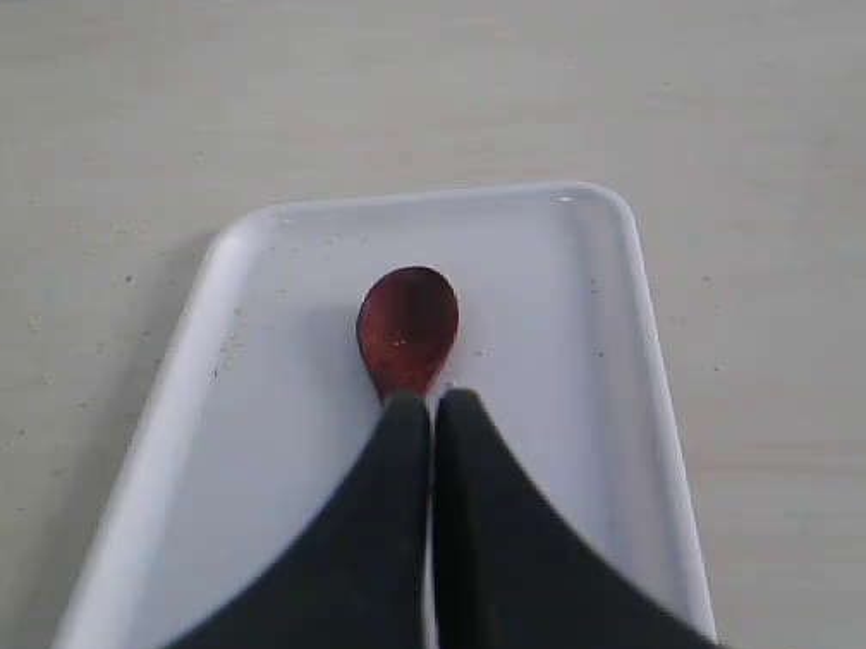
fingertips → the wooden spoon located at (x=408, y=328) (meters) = 0.21
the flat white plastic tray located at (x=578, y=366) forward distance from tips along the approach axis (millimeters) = 184
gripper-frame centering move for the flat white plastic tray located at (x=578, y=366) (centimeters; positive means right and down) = (6, 9)
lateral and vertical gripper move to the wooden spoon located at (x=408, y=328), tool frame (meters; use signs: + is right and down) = (-0.01, 0.08)
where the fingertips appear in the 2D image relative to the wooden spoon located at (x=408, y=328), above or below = below
